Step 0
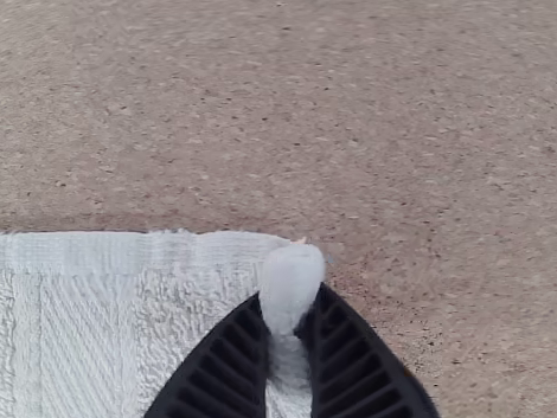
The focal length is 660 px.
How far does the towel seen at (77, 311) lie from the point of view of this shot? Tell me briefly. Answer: Maybe 0.130 m.
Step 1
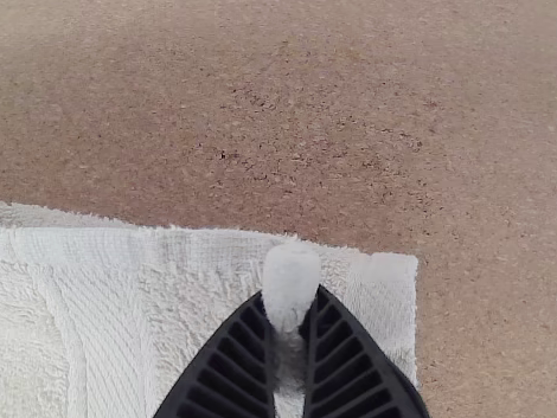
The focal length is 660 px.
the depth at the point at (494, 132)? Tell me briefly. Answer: Close to 0.235 m.
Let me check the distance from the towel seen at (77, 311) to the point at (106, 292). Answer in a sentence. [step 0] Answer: I'd say 0.008 m.
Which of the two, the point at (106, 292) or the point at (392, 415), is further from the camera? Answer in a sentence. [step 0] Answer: I'd go with the point at (106, 292).
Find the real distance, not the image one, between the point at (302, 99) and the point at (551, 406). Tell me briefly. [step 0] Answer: Estimated: 0.084 m.
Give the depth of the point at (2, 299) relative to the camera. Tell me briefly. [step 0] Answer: Maybe 0.131 m.
